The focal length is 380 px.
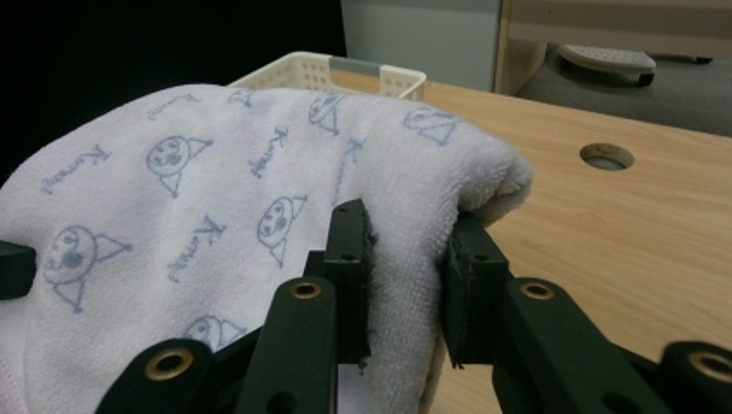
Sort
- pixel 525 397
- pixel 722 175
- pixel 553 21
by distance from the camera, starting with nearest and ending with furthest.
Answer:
pixel 525 397 → pixel 722 175 → pixel 553 21

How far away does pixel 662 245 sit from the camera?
0.294 meters

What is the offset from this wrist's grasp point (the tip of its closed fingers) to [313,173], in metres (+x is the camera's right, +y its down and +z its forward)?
(-0.027, -0.018, 0.021)

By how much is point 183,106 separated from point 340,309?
0.145 metres

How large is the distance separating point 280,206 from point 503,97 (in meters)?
0.454

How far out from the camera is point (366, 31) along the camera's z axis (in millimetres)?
1580

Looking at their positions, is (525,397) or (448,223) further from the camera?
(448,223)

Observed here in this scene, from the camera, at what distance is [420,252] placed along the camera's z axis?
0.089 meters

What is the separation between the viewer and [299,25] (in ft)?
4.218

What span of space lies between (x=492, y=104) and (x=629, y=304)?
1.014ft

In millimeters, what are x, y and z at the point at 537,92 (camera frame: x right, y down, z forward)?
(740, -491, 1605)

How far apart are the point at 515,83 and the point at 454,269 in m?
1.688

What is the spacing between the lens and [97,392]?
105mm

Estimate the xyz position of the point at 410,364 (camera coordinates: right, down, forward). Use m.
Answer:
(0.010, 0.036, 0.085)

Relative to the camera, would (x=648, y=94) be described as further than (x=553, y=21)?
Yes

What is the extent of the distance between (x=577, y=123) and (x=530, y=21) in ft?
3.388

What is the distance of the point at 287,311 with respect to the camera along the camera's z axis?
0.065 meters

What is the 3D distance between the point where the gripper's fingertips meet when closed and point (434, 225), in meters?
0.024

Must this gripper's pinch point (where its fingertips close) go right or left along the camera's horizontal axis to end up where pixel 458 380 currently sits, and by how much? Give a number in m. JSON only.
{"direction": "right", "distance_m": 0.050}

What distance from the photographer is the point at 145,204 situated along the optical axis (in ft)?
0.455

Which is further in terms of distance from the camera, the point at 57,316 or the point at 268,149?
the point at 268,149

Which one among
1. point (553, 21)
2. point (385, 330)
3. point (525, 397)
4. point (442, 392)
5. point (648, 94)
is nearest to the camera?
point (525, 397)

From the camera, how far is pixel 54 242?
0.125 metres

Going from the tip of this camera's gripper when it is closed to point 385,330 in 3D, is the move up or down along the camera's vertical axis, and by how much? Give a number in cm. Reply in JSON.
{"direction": "down", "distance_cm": 2.2}

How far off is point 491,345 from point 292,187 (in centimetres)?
8.4

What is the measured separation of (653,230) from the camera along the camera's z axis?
306 mm

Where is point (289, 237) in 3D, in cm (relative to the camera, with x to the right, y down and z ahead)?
(-2.4, 1.0, 11.8)
